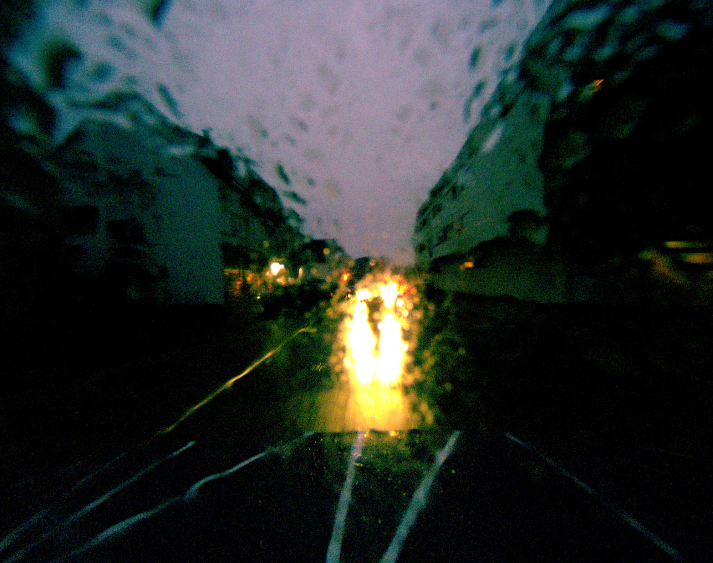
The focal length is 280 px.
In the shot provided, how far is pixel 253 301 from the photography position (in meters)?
21.1

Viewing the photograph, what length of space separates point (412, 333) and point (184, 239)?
13.2 m

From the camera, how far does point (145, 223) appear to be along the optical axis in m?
15.6

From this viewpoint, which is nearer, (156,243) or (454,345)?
(454,345)

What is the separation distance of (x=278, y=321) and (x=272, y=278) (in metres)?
12.3

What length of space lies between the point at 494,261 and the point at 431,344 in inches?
458

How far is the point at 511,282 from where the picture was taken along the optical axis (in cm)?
1498

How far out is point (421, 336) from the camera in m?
8.97

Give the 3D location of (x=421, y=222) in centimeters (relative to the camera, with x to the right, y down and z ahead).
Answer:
(867, -773, 3764)

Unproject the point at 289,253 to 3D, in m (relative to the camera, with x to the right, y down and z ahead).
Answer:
(-6.81, -2.89, 29.54)

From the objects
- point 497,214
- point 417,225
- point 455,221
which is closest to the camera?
point 497,214

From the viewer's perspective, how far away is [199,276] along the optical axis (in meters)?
15.6

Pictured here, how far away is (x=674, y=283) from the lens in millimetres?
10161

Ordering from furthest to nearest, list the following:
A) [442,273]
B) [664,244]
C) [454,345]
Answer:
[442,273]
[664,244]
[454,345]

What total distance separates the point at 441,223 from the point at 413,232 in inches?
1131

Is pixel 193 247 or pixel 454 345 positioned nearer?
pixel 454 345

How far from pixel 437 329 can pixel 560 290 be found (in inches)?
211

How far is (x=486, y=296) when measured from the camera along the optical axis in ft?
59.8

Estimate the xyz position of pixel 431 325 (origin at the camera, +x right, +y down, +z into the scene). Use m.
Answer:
(3.02, 1.78, 11.36)

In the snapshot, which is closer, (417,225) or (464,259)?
(464,259)

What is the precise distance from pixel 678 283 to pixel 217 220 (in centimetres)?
2031

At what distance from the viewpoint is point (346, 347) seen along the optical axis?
7.53 metres

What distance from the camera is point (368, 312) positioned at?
16494 mm
